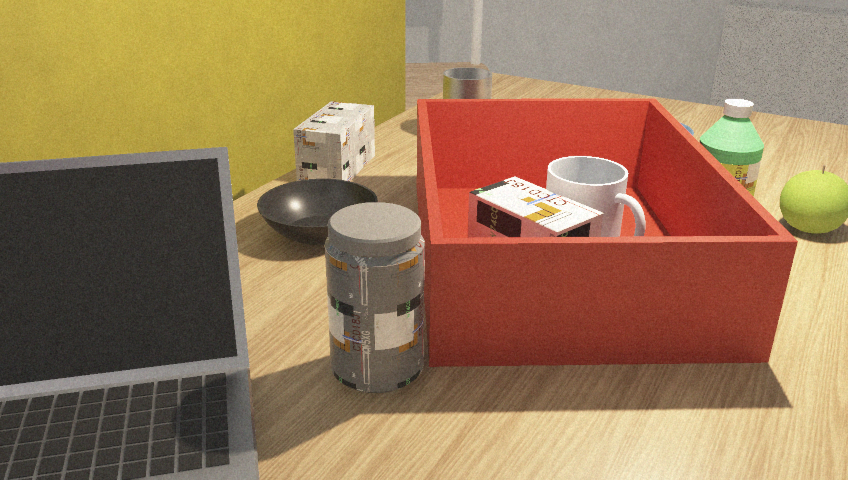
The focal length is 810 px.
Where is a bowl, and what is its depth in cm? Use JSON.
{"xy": [309, 206], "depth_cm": 97.1}
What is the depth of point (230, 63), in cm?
121.7
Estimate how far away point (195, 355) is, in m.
0.670
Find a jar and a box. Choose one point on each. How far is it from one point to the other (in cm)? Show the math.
Jar: pixel (375, 296), depth ≈ 61.9 cm
Box: pixel (335, 142), depth ≈ 102.5 cm
Gap across the image ≈ 18.3 cm
Depth gap = 102.5 - 61.9 = 40.6 cm
Straight-line distance = √(gap across the image² + depth gap²) = √(18.3² + 40.6²) = 44.5 cm
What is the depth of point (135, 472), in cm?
56.4
